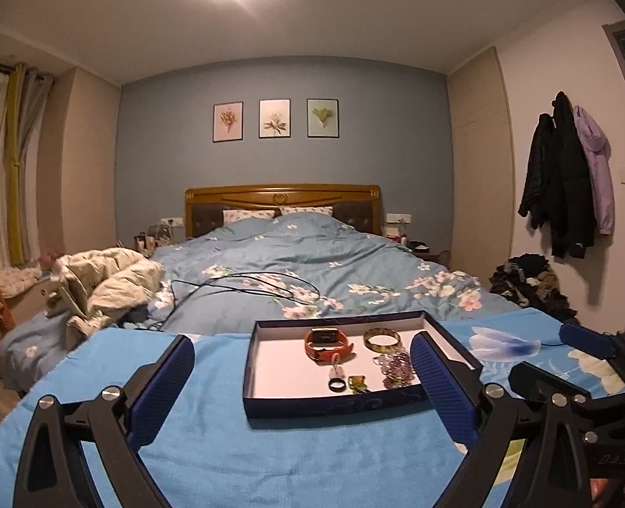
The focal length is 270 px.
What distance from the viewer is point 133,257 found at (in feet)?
2.934

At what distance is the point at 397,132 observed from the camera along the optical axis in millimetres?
2379

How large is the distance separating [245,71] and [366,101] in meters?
1.242

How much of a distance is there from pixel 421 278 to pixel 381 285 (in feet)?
0.582

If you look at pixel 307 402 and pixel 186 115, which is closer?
pixel 307 402

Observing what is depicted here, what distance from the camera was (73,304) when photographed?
0.489m

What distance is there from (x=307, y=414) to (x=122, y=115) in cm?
332.1

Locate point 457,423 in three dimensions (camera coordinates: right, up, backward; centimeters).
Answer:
(4.9, -5.5, -6.6)

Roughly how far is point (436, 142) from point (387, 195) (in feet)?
2.686

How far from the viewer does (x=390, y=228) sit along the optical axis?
8.387ft

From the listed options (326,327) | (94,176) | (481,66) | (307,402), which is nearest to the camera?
(307,402)

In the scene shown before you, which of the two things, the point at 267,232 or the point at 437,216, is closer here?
the point at 267,232

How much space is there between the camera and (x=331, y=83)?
2252 mm

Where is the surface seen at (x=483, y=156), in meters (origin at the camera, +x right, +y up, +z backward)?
(1.543, 0.877, -1.945)

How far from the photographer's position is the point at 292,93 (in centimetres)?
225.7

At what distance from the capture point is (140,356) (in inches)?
13.12

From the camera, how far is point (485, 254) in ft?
6.700

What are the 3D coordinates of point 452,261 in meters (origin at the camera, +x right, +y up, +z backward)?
(1.509, -0.073, -2.616)

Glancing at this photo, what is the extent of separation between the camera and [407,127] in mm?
2373

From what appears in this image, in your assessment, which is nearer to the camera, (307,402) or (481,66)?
(307,402)

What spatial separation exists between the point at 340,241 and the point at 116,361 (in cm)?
150.0

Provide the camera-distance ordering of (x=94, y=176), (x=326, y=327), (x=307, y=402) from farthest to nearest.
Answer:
(x=94, y=176) → (x=326, y=327) → (x=307, y=402)

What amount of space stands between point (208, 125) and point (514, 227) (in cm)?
285.9
